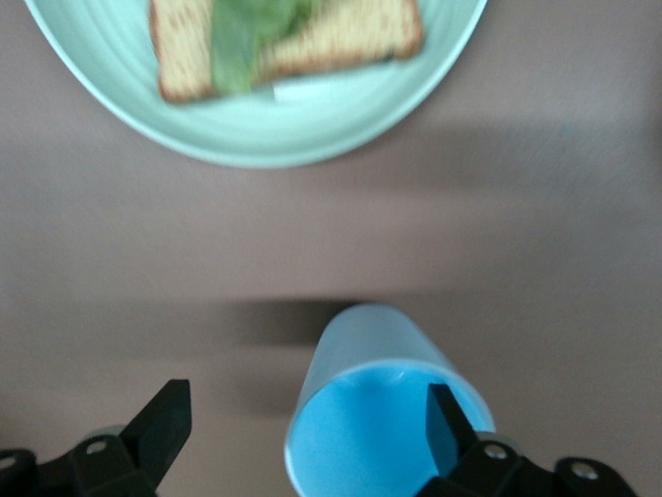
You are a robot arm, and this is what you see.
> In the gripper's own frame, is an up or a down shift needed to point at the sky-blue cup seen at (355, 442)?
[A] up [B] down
B
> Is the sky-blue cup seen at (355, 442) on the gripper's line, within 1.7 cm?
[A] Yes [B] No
B
